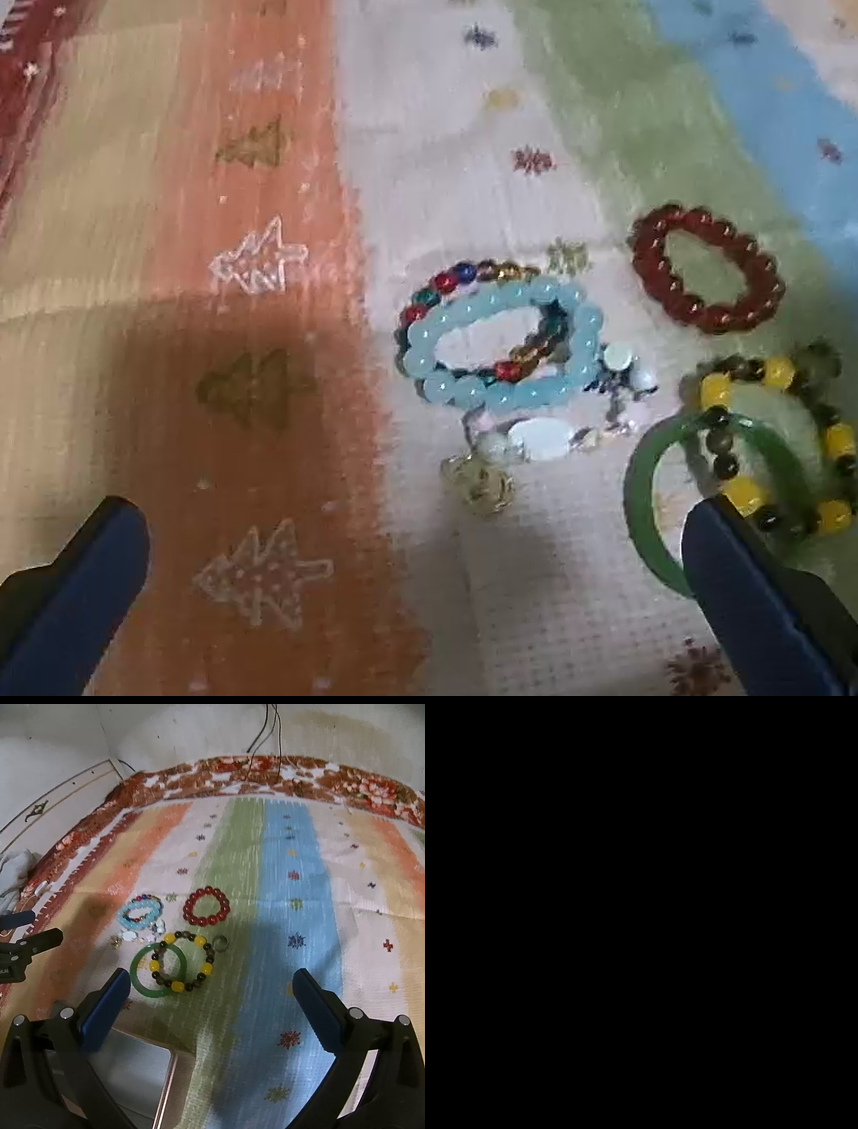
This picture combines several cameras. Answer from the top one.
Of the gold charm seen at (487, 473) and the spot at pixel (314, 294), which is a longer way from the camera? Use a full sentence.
Between the gold charm seen at (487, 473) and the spot at pixel (314, 294), the object deeper in the scene is the spot at pixel (314, 294).
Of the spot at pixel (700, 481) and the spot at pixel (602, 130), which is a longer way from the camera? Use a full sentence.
Between the spot at pixel (700, 481) and the spot at pixel (602, 130), the object deeper in the scene is the spot at pixel (602, 130).
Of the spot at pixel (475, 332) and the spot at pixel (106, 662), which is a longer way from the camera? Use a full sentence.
Between the spot at pixel (475, 332) and the spot at pixel (106, 662), the object deeper in the scene is the spot at pixel (475, 332).
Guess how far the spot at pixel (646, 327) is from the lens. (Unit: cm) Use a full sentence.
The spot at pixel (646, 327) is at a depth of 26.0 cm.
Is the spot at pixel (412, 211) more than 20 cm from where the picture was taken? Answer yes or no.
yes
